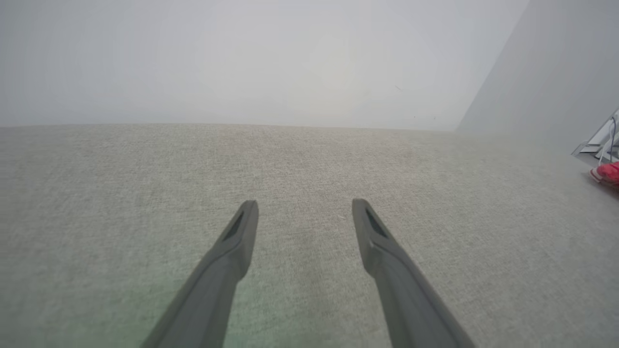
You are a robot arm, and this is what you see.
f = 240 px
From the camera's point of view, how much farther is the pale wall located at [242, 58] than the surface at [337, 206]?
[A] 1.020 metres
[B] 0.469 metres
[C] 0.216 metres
[C]
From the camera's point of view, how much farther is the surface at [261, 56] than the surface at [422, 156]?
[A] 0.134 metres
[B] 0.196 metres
[A]
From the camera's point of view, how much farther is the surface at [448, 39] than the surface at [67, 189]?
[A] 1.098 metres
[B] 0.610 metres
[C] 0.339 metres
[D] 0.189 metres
[C]
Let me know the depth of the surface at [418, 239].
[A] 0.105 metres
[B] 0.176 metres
[B]
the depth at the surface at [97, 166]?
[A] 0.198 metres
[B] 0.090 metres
[A]
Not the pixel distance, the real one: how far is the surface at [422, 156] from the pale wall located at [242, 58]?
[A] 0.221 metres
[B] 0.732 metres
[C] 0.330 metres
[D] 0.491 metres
[C]
